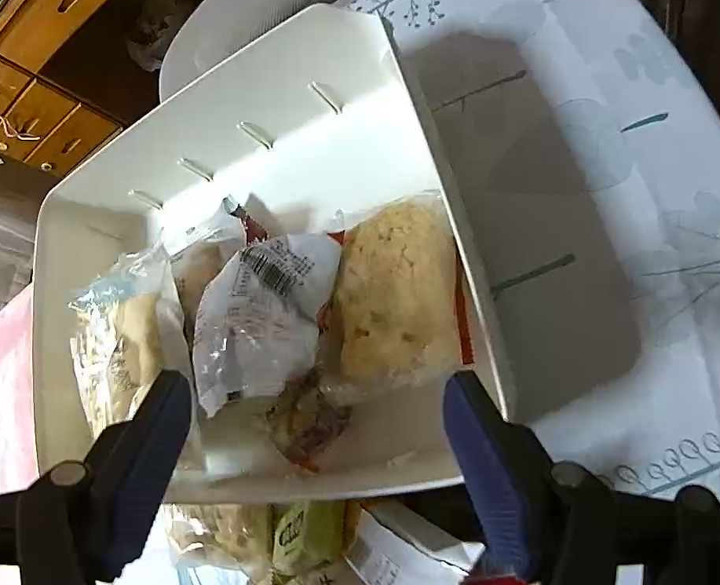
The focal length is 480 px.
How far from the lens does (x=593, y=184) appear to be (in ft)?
0.790

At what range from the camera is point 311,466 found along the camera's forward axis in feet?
0.821

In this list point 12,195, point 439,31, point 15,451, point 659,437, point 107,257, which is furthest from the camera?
point 12,195

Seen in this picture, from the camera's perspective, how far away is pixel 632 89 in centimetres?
23.6

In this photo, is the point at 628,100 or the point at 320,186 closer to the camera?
the point at 628,100

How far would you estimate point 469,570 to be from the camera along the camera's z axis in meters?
0.148

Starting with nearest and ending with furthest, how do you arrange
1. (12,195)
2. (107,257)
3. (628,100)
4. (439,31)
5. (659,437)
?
(659,437) < (628,100) < (439,31) < (107,257) < (12,195)

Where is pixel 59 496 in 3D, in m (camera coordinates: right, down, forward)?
(-0.051, 0.037, 0.067)

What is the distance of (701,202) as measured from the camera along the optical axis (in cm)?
21.1

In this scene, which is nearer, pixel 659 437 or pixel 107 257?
pixel 659 437

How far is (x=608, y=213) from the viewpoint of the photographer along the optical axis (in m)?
0.235

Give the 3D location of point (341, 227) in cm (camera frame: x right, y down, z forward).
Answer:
(-1.2, -4.1, 30.5)

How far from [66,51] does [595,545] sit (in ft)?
4.691

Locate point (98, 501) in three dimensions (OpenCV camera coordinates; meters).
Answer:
(-0.046, 0.039, 0.071)

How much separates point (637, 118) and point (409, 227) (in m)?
0.154

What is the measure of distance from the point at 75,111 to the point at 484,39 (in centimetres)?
118.6

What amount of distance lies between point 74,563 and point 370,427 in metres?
0.210

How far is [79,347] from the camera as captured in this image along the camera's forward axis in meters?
0.290

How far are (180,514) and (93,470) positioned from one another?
240 millimetres

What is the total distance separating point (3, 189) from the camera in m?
1.173

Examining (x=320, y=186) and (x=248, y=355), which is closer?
(x=248, y=355)

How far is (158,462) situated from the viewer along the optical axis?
92mm

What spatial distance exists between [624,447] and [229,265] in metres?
0.225
